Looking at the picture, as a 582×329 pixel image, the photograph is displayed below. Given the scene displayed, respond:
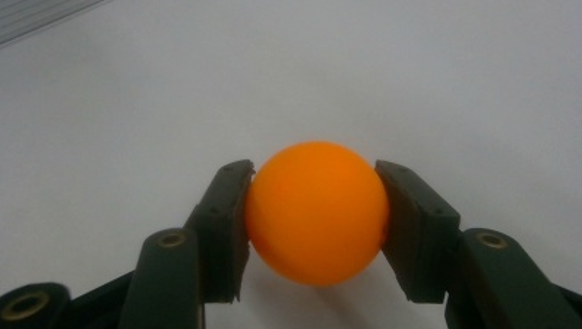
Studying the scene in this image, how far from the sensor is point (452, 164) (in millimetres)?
148

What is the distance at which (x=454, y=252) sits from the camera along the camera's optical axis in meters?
0.069

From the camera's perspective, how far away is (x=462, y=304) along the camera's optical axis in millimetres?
65

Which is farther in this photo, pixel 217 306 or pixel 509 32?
pixel 509 32

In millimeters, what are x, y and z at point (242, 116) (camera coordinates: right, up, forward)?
(-25, 25, 163)

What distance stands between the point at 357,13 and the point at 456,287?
0.609 feet

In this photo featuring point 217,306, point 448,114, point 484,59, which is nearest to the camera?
point 217,306

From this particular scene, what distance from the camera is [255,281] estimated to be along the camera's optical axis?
0.122 metres

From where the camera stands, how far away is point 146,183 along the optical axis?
143 mm

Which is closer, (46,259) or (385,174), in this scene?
(385,174)

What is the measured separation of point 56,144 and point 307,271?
0.490ft

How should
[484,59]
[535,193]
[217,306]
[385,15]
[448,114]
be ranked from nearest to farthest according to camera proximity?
[217,306], [535,193], [448,114], [484,59], [385,15]

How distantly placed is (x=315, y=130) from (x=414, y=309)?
0.088 m

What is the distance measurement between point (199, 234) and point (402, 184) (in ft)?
0.167

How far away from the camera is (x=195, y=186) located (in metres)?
0.143

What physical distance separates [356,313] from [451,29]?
0.176 metres

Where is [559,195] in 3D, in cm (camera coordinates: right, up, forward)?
(11.7, -1.3, 14.0)

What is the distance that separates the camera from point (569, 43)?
0.189 m

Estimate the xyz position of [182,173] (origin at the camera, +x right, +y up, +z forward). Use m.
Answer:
(-0.050, -0.004, 0.146)

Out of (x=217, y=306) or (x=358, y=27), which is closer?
(x=217, y=306)

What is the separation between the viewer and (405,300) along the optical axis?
0.388ft

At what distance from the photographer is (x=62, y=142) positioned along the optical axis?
155 millimetres
